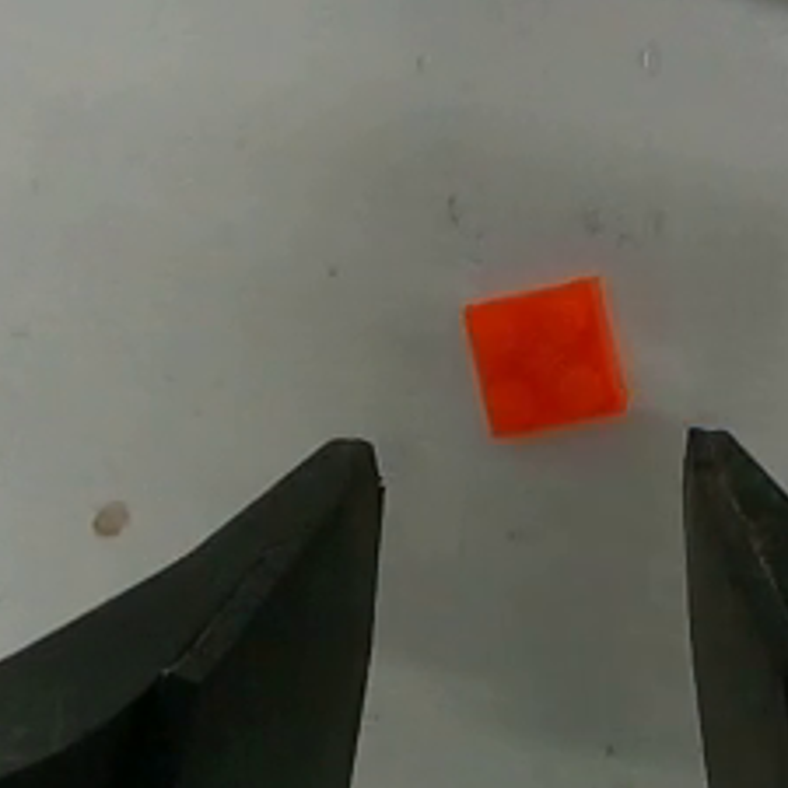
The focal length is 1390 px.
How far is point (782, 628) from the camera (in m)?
0.091
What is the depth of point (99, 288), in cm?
17.3
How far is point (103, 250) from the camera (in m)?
0.172
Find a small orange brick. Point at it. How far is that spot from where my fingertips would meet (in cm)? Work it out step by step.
Where the fingertips would meet: at (529, 466), depth ~ 14.9 cm
Small orange brick: at (544, 348), depth ~ 15.9 cm
Forward = object depth - fingertip depth = 15.9 - 14.9 = 1.0 cm
Right of the fingertips ~ 0.1 cm
Down from the fingertips ~ -1.2 cm
Straight-line distance = sqrt(forward**2 + right**2 + down**2) = sqrt(1.0**2 + 0.1**2 + (-1.2)**2) = 1.6 cm
